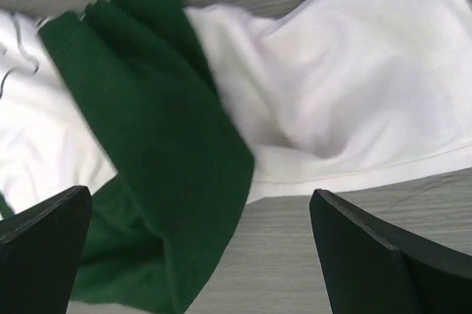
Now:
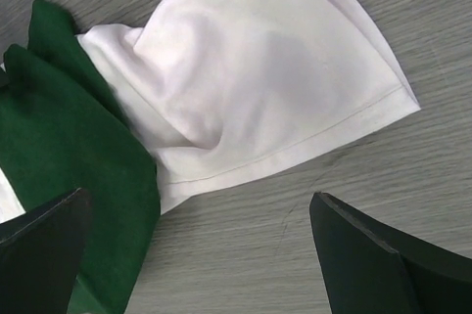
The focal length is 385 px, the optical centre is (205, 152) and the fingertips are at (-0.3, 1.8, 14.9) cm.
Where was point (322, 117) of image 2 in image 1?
[432, 146]
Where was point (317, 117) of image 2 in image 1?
[428, 145]
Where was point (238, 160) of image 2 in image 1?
[342, 171]
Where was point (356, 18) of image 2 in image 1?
out of view
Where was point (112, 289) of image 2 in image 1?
[190, 283]
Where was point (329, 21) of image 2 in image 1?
[466, 60]
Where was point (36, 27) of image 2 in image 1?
out of view
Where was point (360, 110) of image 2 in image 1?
[465, 145]
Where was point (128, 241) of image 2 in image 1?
[217, 235]
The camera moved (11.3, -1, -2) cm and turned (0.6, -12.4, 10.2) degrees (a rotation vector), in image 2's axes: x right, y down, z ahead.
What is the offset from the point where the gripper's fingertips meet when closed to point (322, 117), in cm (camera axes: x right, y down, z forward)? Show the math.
In image 1: (432, 146)
Lens distortion: small
Without the rotation = (432, 146) rotated by (-0.6, 12.4, -10.2) degrees = (557, 94)
Parallax in x = 557 - 322 = 235 px
Pixels from centre = 557 - 205 = 352 px
Depth = (focal length * move right - pixels from centre * move ahead) / parallax = (385 * 11.3 - 352 * (-2)) / 235 = (4350.5 - (-704)) / 235 = 5054.5 / 235 = 21.5 cm
Right of the camera = (x - centre x) * depth / focal length = (322 - 205) * 21.5 / 385 = 6.5 cm
Down from the camera = (y - centre y) * depth / focal length = (117 - 152) * 21.5 / 385 = -2.0 cm
Offset = (right, down, depth) - fingertips = (6.5, -2.0, 21.5) - (-0.3, 1.8, 14.9) = (6.8, -3.8, 6.6) cm
Between the fingers? no
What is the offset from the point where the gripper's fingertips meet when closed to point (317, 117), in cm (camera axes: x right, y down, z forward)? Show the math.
In image 1: (428, 145)
Lens distortion: small
Without the rotation = (428, 145) rotated by (-0.6, 12.4, -10.2) degrees = (551, 94)
Parallax in x = 551 - 317 = 234 px
Pixels from centre = 551 - 205 = 346 px
Depth = (focal length * move right - pixels from centre * move ahead) / parallax = (385 * 11.3 - 346 * (-2)) / 234 = (4350.5 - (-692)) / 234 = 5042.5 / 234 = 21.5 cm
Right of the camera = (x - centre x) * depth / focal length = (317 - 205) * 21.5 / 385 = 6.3 cm
Down from the camera = (y - centre y) * depth / focal length = (117 - 152) * 21.5 / 385 = -2.0 cm
Offset = (right, down, depth) - fingertips = (6.3, -2.0, 21.5) - (-0.3, 1.8, 14.9) = (6.6, -3.8, 6.6) cm
Between the fingers? no
